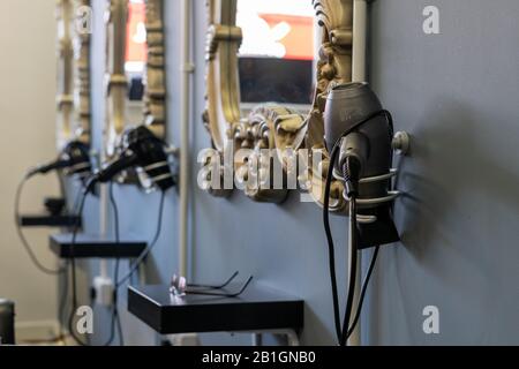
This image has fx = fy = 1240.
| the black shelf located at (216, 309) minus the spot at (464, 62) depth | 1.3 ft |
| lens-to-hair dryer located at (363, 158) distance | 5.3 ft |
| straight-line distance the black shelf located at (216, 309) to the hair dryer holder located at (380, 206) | 1.3 ft |
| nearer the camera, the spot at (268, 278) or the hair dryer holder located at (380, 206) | the hair dryer holder located at (380, 206) |
